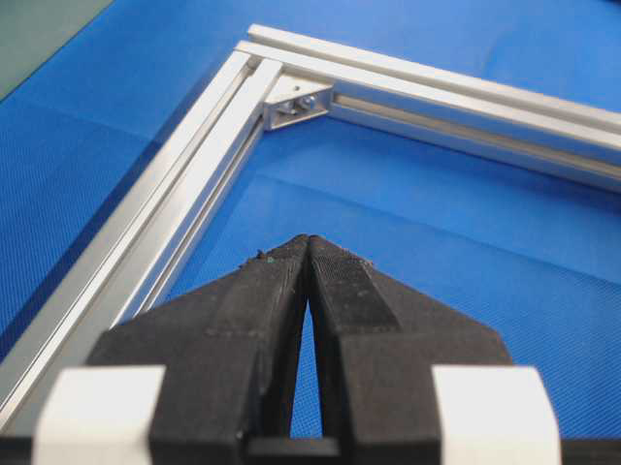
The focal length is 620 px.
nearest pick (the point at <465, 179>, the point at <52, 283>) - the point at <52, 283>
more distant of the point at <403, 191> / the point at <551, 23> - the point at <551, 23>
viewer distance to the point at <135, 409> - 2.5 inches
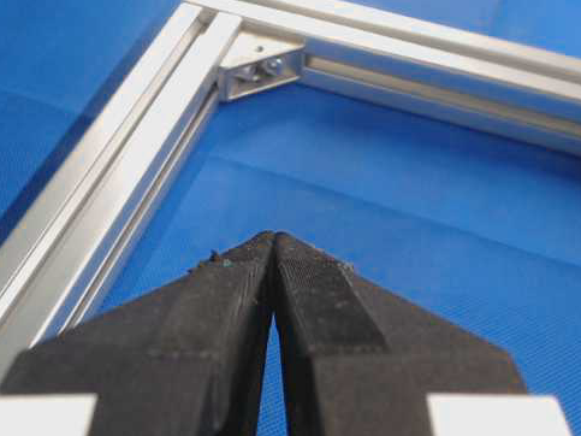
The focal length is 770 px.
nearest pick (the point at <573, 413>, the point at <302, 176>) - the point at <573, 413>
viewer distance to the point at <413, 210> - 12.0 inches
